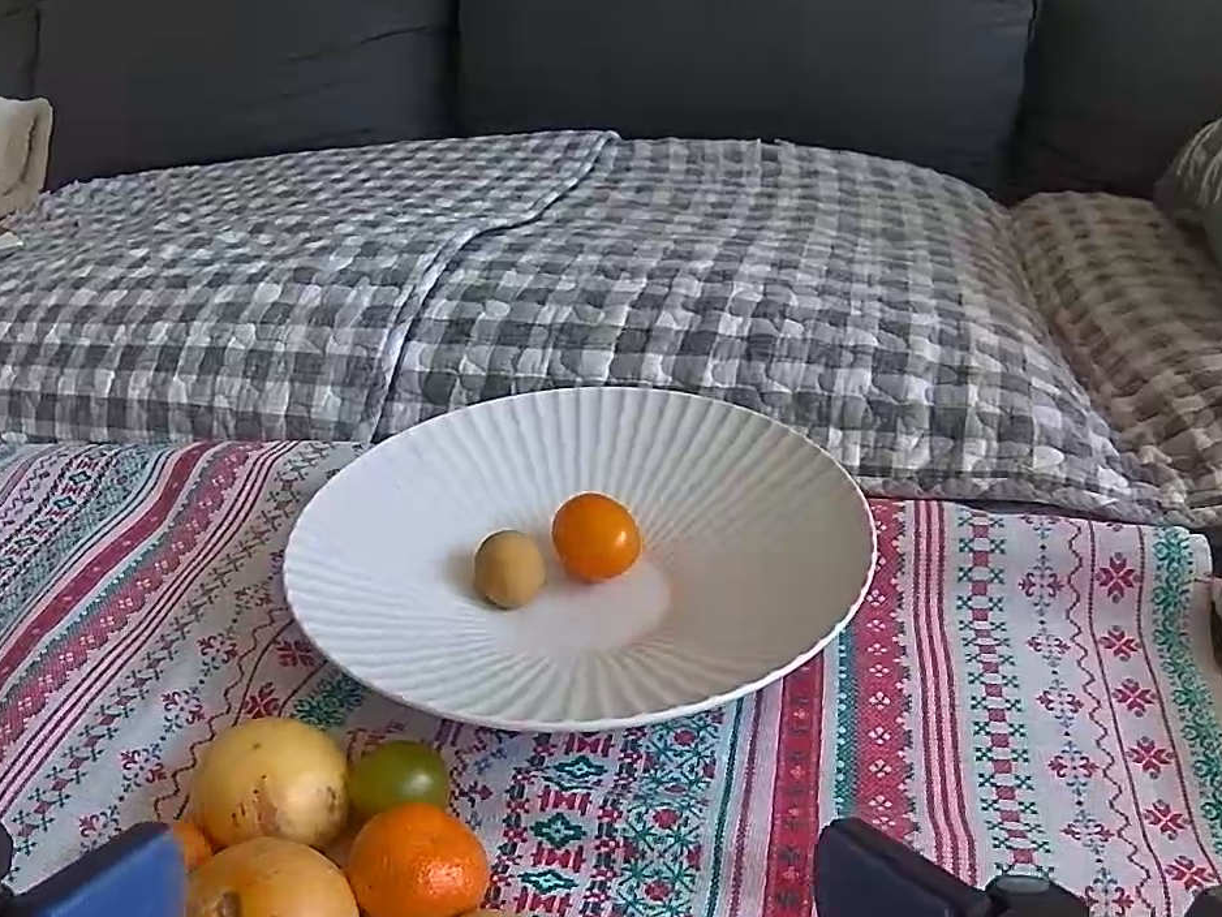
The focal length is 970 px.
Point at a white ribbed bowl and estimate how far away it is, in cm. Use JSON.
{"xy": [756, 562], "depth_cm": 34.8}
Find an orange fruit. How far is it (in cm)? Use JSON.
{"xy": [416, 868], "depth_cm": 24.5}
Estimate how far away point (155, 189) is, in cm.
91.5
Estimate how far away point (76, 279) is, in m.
0.591
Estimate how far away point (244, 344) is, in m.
0.500
